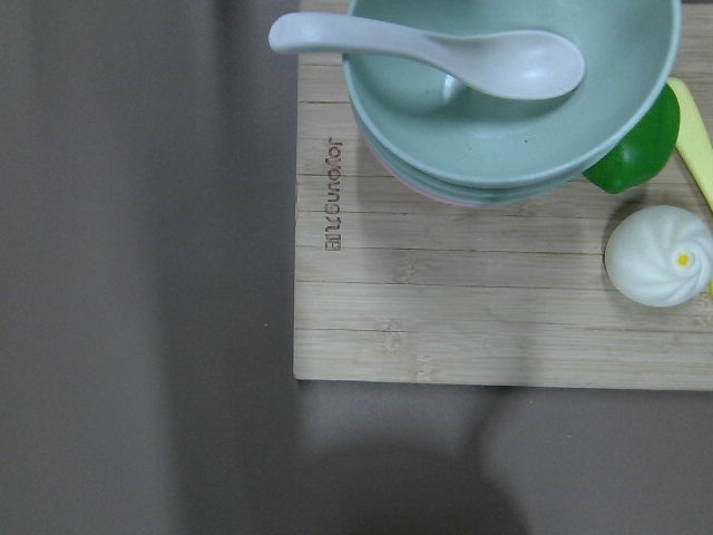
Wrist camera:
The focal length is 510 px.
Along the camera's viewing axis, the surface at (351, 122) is 13in out.
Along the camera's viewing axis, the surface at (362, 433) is 14in out.
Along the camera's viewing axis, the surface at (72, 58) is 13in out.
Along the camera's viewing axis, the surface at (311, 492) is 14in out.
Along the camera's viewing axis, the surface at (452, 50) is 9in out.
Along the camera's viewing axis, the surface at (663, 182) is 13in out.
